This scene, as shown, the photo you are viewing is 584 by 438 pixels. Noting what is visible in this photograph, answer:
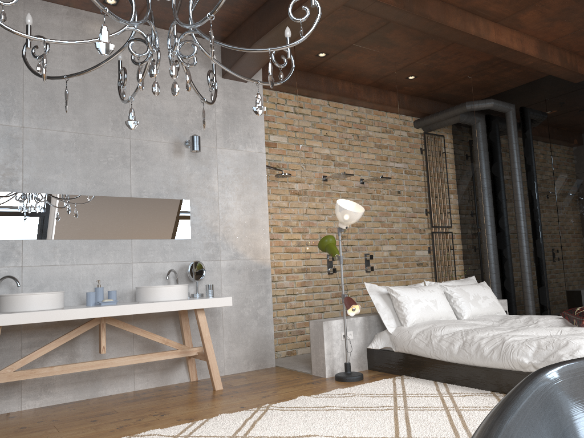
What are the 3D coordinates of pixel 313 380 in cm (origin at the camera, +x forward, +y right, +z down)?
(444, 19, 141)

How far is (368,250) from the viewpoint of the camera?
206 inches

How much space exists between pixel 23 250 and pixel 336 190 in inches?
112

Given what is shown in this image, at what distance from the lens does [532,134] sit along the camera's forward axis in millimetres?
6845

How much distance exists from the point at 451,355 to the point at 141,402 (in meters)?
2.44

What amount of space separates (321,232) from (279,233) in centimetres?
108

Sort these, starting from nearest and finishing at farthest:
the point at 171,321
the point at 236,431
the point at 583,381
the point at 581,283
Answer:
the point at 583,381 → the point at 236,431 → the point at 171,321 → the point at 581,283

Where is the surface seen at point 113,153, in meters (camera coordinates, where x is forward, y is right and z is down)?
(4.51, -1.59, -0.58)

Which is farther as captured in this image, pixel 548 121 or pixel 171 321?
pixel 548 121

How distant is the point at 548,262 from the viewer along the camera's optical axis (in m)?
6.63

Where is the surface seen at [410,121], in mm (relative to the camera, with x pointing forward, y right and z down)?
(5836, 1366, -1122)

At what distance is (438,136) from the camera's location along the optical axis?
6093 mm

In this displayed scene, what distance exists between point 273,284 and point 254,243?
2.55ft

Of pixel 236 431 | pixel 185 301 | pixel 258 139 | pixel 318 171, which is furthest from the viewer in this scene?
pixel 258 139

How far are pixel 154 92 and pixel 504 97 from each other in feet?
20.0

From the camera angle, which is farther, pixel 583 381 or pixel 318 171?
pixel 318 171

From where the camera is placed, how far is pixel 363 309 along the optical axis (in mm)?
5102

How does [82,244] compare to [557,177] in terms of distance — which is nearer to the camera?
[82,244]

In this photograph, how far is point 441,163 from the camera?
6.06 metres

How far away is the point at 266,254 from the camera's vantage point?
5.27 metres

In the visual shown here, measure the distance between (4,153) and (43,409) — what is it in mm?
2020

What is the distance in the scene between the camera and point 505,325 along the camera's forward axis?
14.2 feet

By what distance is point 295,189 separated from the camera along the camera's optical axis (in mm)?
6110
